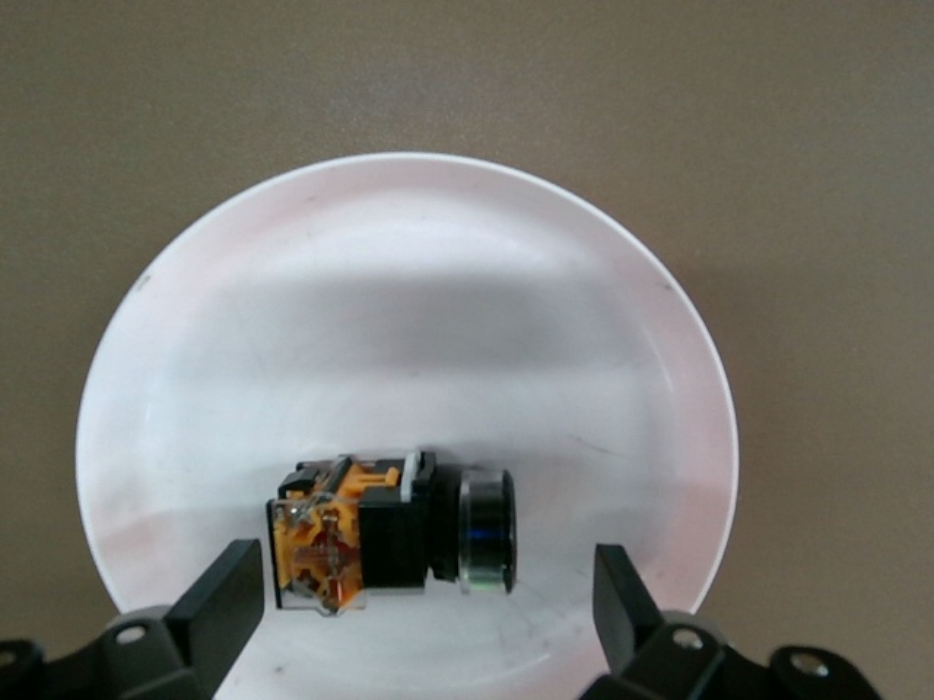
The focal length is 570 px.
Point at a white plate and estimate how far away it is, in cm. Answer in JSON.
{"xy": [407, 292], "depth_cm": 16.4}
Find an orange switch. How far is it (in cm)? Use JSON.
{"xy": [386, 534], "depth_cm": 14.9}
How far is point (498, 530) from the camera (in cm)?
15.1
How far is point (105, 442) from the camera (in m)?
0.154
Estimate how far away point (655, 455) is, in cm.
17.4
